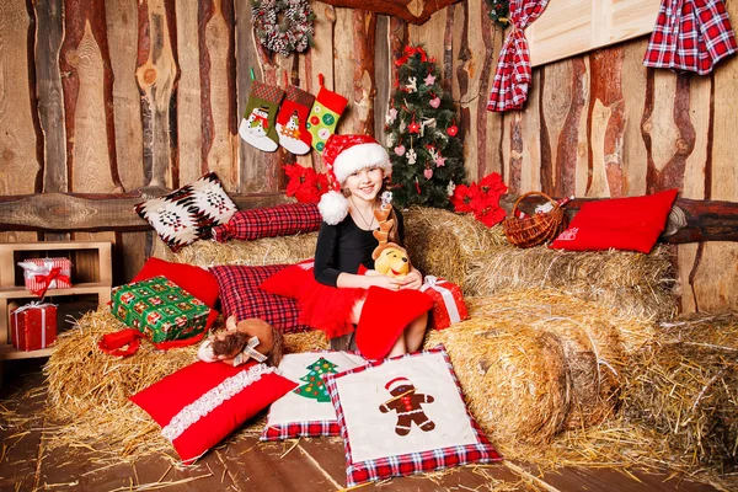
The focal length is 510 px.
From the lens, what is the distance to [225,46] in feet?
13.3

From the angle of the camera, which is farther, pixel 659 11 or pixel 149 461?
pixel 659 11

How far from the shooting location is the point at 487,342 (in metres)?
2.09

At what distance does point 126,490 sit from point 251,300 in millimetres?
1271

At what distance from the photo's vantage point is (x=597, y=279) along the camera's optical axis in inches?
103

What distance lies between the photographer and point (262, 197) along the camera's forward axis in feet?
13.6

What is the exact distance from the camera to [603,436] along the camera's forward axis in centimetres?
205

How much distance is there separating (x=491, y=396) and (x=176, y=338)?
59.2 inches

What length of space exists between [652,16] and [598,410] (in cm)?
214

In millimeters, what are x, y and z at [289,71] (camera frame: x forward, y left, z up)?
(4285, 661, 1450)

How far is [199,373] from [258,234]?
1.54 metres

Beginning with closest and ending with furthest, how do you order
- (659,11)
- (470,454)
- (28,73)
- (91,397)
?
(470,454), (91,397), (659,11), (28,73)

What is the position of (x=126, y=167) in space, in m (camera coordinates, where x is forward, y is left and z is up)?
(3.75, 1.77, 0.57)

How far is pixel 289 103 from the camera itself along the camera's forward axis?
4227 mm

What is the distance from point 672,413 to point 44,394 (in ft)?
9.68

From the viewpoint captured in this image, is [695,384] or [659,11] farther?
[659,11]

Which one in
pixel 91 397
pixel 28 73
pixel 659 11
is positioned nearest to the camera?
pixel 91 397

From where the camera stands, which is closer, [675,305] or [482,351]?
[482,351]

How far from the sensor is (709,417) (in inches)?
72.6

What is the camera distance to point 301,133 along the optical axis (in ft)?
14.1

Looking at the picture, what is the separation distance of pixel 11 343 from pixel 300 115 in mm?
2589

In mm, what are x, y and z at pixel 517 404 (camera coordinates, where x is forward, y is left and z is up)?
(1920, -553, -590)

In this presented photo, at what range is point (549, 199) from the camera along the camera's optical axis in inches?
135
